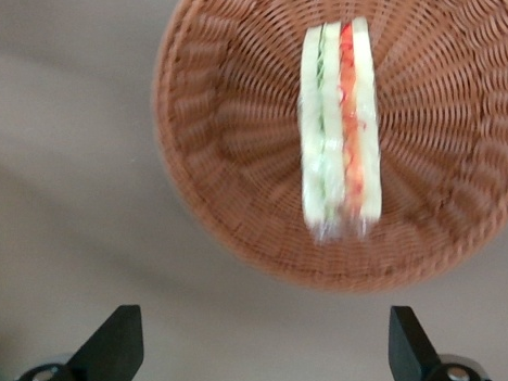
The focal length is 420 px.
- How far is the sandwich at x=339, y=128 displaced sideways from the gripper fingers?
[a] 4cm to the right
[b] 4cm to the left
- a
- how far ahead along the gripper direction is the basket at x=211, y=41
[a] 2cm
[b] 10cm
[c] 19cm
[d] 5cm
- c
- How far must I push the gripper forward so the fingertips line up with the sandwich at x=339, y=128?
[a] 6cm
[b] 12cm
- b
- How far do I need to slide sideways to line up with the basket at x=211, y=41?
[a] 6cm to the right
[b] 6cm to the left
- b
- How much higher or lower than the tool line is the sandwich at x=339, y=128, as seen by the wrist camera?
[a] 6cm down
[b] 6cm up
- b
